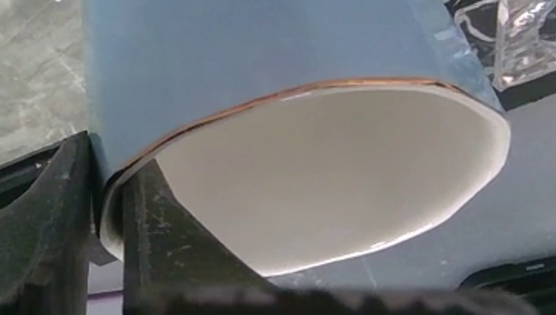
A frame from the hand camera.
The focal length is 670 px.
From the camera's viewpoint, the closer of the surface at column 243, row 255 and the surface at column 363, row 266 is the surface at column 243, row 255.
The camera sees the surface at column 66, row 257 at a depth of 3 inches.
The estimated distance from the surface at column 343, row 83 to the surface at column 363, row 266 is 18 inches.
Seen from the camera, of the surface at column 395, row 255 and the surface at column 343, row 83 the further one is the surface at column 395, row 255.
The Euclidean distance from the surface at column 395, row 255 to the surface at column 318, row 179 measures 16 inches.
The estimated distance from the surface at column 66, row 257 to the surface at column 209, row 154 is 3 inches.
The distance from the camera to the surface at column 318, row 179 is 7 inches.
The camera is separated from the surface at column 209, row 154 by 7 inches.
